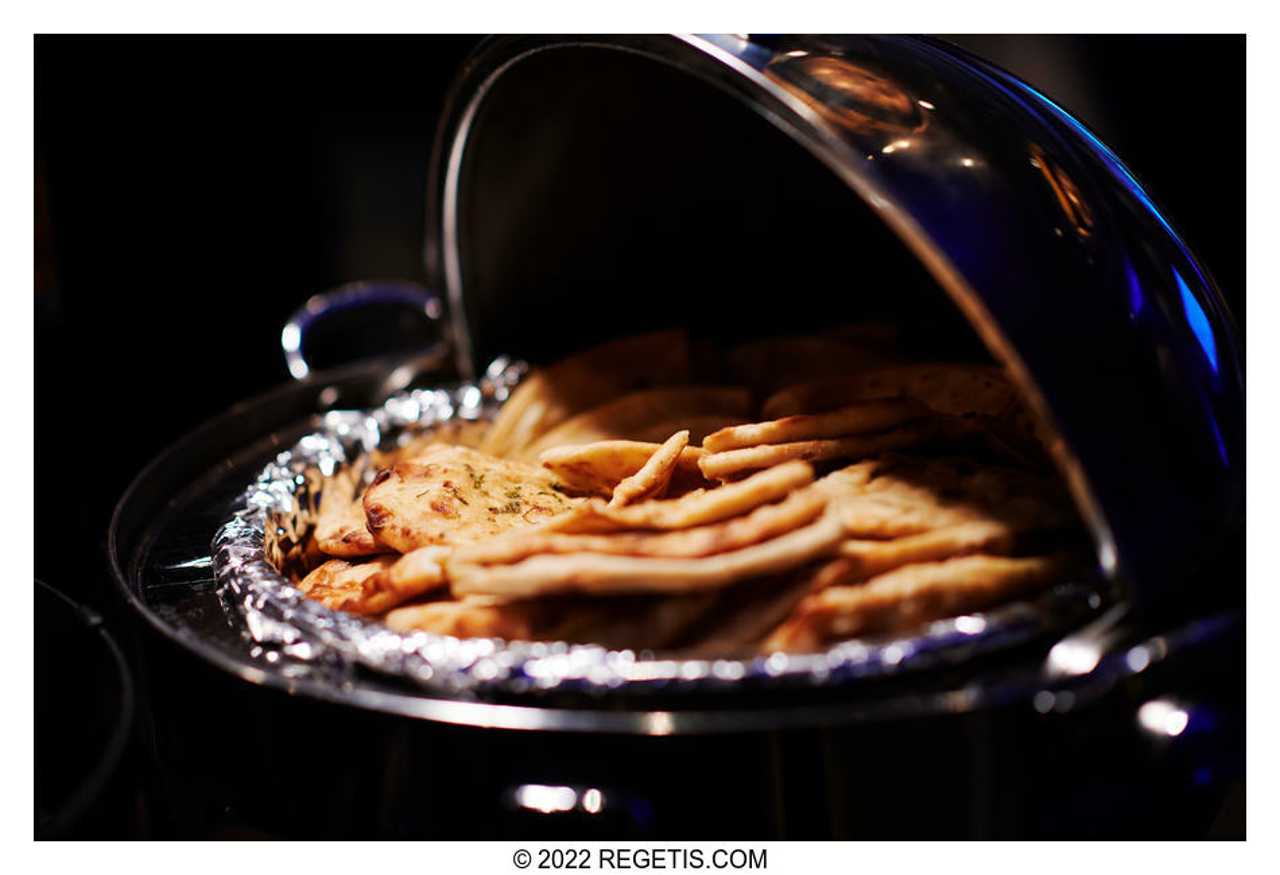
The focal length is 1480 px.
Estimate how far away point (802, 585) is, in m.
0.548
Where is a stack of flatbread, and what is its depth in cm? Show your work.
Position in the image: (705, 504)
Edge pixels: (317, 537), (1050, 477)
Size in the image = √((1050 − 317)² + (537 − 477)²) = 735 px
Actual size ≈ 30.0 cm
Distance from the camera = focal length × actual size ÷ size in the image = 1480 × 30.0 ÷ 735 = 60.4 cm
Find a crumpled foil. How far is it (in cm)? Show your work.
Position in the image: (503, 661)
Edge pixels: (213, 546), (1096, 607)
Size in the image = √((1096 − 213)² + (607 − 546)²) = 885 px
Actual size ≈ 33.7 cm
Distance from the camera = focal length × actual size ÷ size in the image = 1480 × 33.7 ÷ 885 = 56.4 cm
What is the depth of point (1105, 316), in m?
0.563
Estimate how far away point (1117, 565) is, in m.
0.536
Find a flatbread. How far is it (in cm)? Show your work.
Position in the image: (647, 568)
Edge pixels: (453, 587), (836, 549)
Size in the image = √((836 − 453)² + (587 − 549)²) = 385 px
Actual size ≈ 13.7 cm
Distance from the camera = focal length × actual size ÷ size in the image = 1480 × 13.7 ÷ 385 = 52.7 cm
